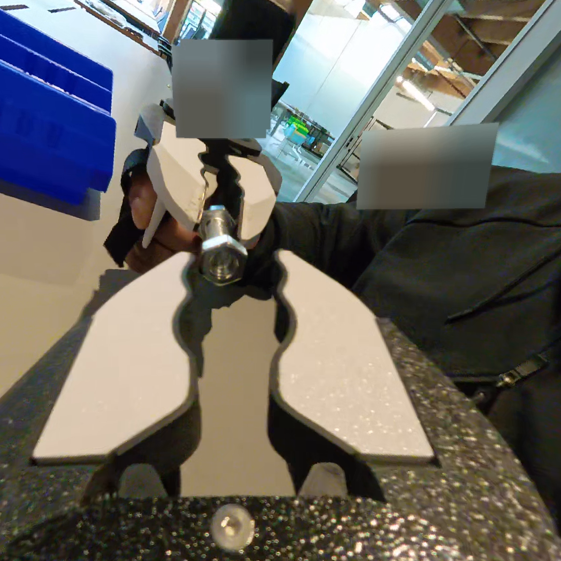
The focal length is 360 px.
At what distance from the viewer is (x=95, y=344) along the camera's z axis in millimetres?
80

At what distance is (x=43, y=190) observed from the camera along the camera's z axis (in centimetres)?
32.6

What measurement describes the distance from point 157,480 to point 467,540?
1.90 inches

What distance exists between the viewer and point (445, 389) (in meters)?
0.08

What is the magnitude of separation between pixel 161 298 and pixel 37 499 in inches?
2.20

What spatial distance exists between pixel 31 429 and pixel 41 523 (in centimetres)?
1.8

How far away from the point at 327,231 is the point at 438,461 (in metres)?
0.43

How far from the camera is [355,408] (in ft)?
0.24

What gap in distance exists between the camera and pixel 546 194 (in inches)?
15.04

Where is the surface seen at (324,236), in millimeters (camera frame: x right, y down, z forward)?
(54, -58, 484)

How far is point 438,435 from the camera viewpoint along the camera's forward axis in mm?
71

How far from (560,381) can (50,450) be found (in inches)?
12.02

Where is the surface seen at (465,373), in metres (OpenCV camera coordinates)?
(0.139, 0.072, 0.294)

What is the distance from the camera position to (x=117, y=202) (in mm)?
404

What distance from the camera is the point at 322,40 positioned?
154.97 inches

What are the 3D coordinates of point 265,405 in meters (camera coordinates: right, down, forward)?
(-0.015, 0.102, 0.289)

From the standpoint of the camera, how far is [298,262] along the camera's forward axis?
12.3 cm
